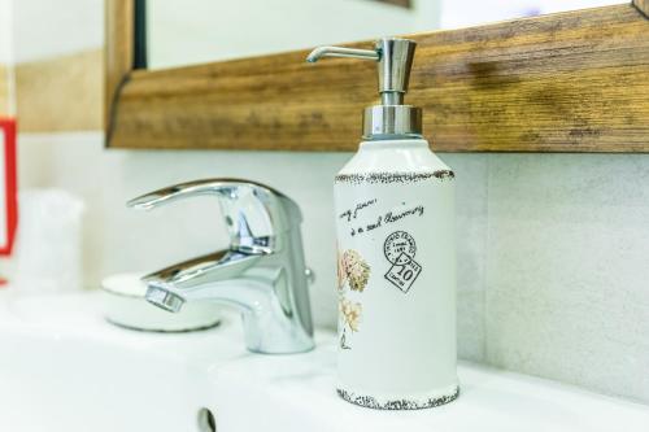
Test: the faucet lever handle near (238,210) width greater than 0.07 m?
no
Planning a pinch grasp: is the soap dispenser bottle near (393,251) narrower than the 0.027 m finger gap?
no
Quick question, how long is the soap dispenser bottle near (393,251)?
~0.201 m
Which has more distance from the camera: the pump nozzle near (388,86) or the faucet lever handle near (238,210)?
the faucet lever handle
distance from the chrome faucet near (244,265) to the faucet lever handle near (238,210)?
~0.035 m
Which object, the chrome faucet near (244,265) or the soap dispenser bottle near (393,251), has more distance to the camera?
the chrome faucet
